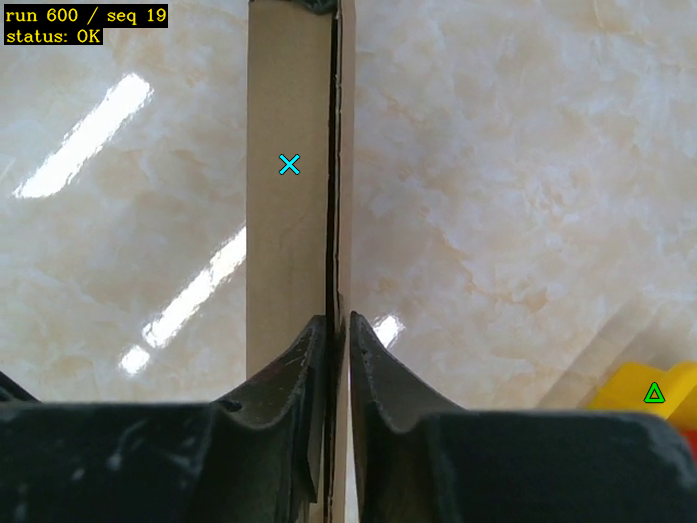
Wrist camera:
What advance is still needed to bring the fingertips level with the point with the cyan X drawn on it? Roughly 4.2 cm.
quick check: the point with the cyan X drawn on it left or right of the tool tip It's left for the point with the cyan X drawn on it.
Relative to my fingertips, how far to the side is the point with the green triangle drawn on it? 19.8 cm right, roughly.
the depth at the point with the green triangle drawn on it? It's about 26.8 cm away.
